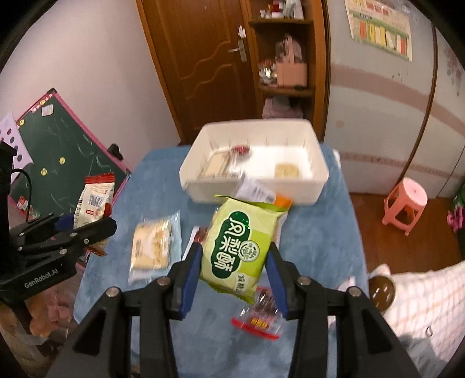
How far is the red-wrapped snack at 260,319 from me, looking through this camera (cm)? about 23.3 cm
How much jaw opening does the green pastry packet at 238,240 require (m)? about 0.041 m
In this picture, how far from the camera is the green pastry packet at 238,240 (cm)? about 11.1 cm
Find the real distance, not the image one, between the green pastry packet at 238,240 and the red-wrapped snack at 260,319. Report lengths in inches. about 8.2 in
